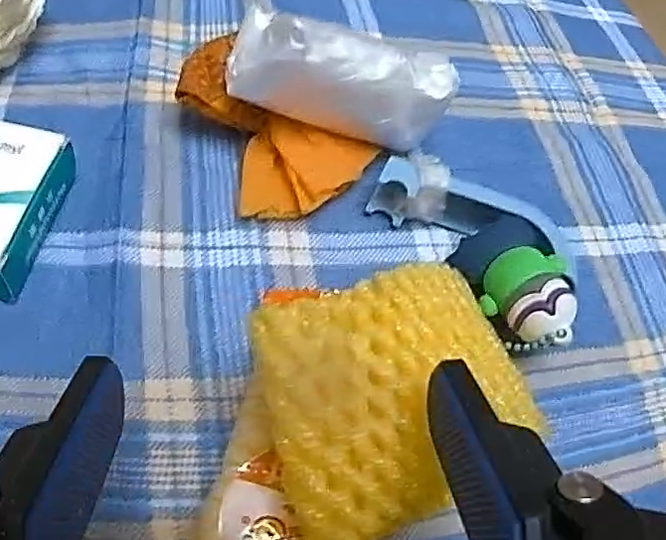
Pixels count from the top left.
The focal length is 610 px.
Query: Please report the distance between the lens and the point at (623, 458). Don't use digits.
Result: seven inches
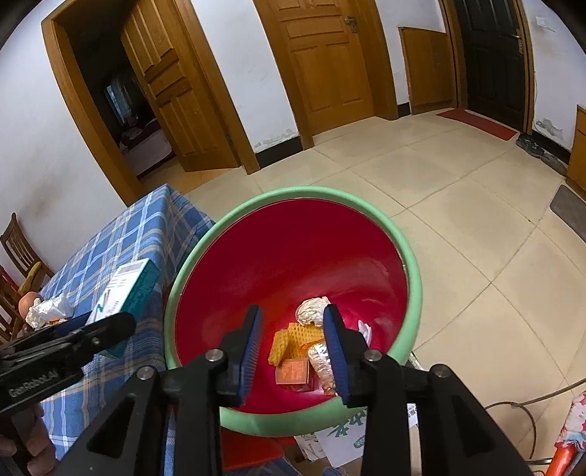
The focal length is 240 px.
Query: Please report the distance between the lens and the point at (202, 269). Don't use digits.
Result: ten inches
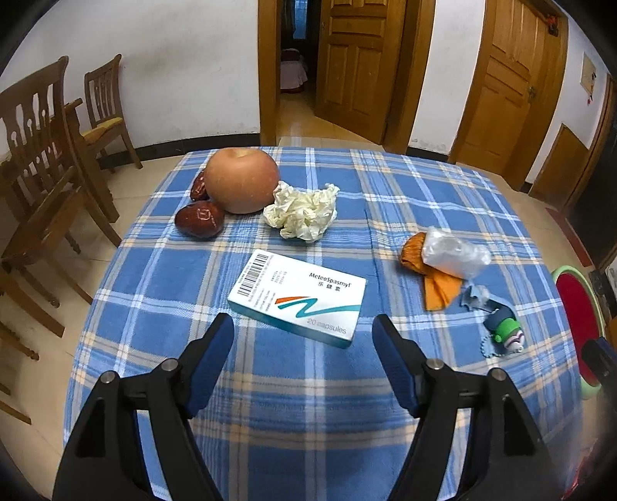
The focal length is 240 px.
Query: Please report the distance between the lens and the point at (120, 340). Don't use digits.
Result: six inches
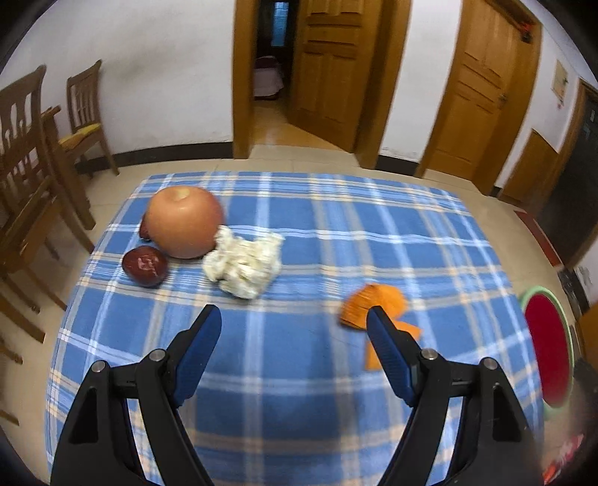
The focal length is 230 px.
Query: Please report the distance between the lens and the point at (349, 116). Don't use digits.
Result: fifty-nine inches
